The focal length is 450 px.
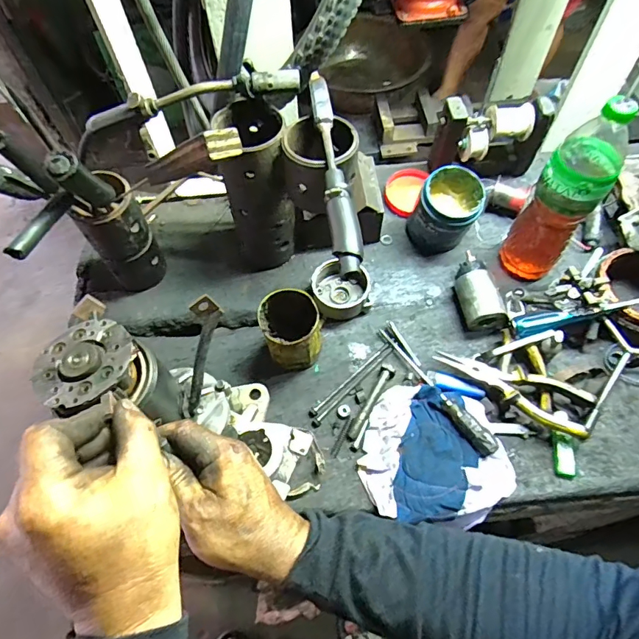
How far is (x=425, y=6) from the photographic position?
0.729 meters

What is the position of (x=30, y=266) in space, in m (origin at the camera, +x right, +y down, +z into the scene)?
(-0.990, -0.180, 1.554)

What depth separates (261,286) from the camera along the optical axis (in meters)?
0.683

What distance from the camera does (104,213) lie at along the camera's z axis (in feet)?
1.748

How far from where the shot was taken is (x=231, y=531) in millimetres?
320

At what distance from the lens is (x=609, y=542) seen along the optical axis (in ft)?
4.267

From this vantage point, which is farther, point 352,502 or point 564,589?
point 352,502

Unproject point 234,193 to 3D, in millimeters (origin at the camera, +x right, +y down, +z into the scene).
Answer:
(-109, -162, 582)

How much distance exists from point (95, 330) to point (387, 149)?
78.4 centimetres

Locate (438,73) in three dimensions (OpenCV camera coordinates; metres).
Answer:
(0.412, -0.850, 1.571)

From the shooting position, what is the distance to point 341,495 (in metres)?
0.552

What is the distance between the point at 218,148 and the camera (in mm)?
325

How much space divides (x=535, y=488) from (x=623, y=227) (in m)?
0.389

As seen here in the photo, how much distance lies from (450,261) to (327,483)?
1.250ft

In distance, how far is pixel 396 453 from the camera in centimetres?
57.0

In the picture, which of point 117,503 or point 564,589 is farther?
point 564,589

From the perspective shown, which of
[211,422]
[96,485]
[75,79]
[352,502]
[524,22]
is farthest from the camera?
[75,79]

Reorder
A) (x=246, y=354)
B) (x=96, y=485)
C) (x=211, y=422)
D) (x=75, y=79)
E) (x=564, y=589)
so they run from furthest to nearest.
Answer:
(x=75, y=79)
(x=246, y=354)
(x=211, y=422)
(x=564, y=589)
(x=96, y=485)

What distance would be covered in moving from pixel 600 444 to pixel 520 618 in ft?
1.159

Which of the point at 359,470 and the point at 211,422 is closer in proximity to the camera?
the point at 211,422

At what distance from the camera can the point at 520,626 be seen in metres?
0.299

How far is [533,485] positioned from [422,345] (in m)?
0.220

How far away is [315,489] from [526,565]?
27.9 cm
